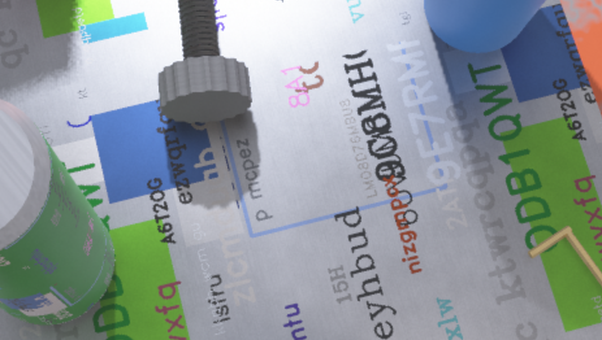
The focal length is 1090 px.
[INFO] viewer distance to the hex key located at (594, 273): 454 millimeters
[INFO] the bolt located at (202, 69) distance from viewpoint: 442 millimeters
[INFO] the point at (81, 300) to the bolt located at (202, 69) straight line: 104 millimeters
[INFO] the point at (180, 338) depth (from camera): 448 millimeters
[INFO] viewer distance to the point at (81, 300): 427 millimeters
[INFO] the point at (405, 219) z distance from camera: 463 millimeters
